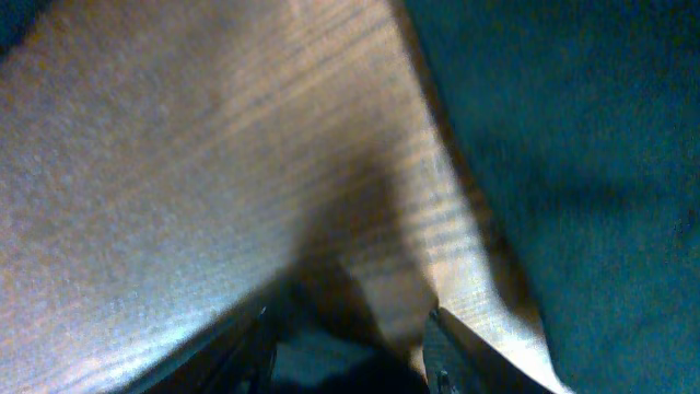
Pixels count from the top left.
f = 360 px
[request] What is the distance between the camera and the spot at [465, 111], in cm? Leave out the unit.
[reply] 7.6
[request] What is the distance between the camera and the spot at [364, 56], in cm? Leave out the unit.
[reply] 8.4
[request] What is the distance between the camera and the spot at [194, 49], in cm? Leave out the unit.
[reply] 9.1
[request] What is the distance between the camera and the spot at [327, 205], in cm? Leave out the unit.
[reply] 9.5
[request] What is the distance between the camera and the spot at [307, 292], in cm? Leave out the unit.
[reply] 10.2
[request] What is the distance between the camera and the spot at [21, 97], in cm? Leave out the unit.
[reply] 10.4
